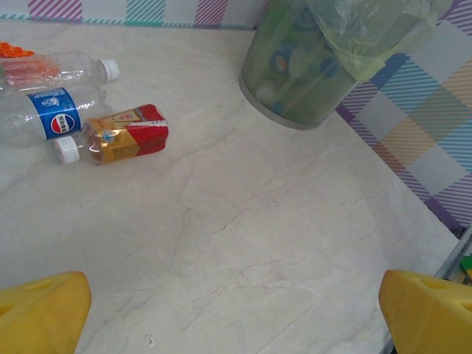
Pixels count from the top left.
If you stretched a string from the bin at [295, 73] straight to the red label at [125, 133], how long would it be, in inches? Just about 12.1 in.
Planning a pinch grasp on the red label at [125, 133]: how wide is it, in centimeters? Maybe 5.6 cm.
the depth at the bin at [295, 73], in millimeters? It's 496 mm away.
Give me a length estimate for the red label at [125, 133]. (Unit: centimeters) I make the red label at [125, 133] about 9.0 cm.
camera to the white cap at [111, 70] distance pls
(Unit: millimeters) 431 mm, roughly.
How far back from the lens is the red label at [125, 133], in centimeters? I'd estimate 35.1 cm.
